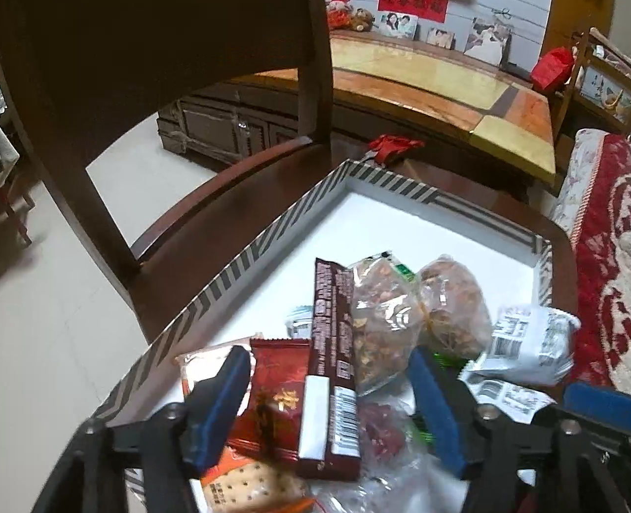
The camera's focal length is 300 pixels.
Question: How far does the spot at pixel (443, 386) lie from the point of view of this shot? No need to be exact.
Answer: 3 inches

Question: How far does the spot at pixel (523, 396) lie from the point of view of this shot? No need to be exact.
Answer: 5 inches

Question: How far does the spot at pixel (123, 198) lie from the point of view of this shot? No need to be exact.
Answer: 42 inches

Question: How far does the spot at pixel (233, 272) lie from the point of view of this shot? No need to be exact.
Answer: 8 inches

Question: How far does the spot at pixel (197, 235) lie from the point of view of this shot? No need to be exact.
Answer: 11 inches

